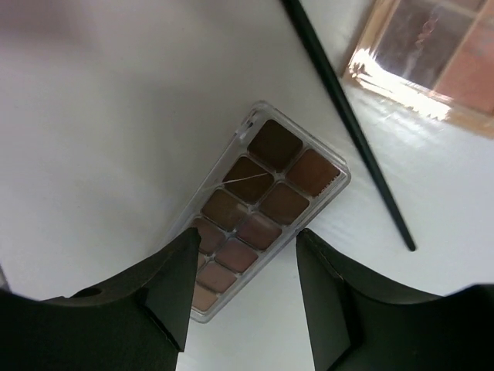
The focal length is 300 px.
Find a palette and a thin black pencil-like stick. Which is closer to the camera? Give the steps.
Palette: pixel (275, 175), depth ≈ 13.9 cm
Thin black pencil-like stick: pixel (326, 69), depth ≈ 11.6 cm
Compare the depths: 11.6 < 13.9
Closer to the camera: thin black pencil-like stick
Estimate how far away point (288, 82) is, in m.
0.122
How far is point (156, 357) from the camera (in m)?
0.081
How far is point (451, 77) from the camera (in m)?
0.112
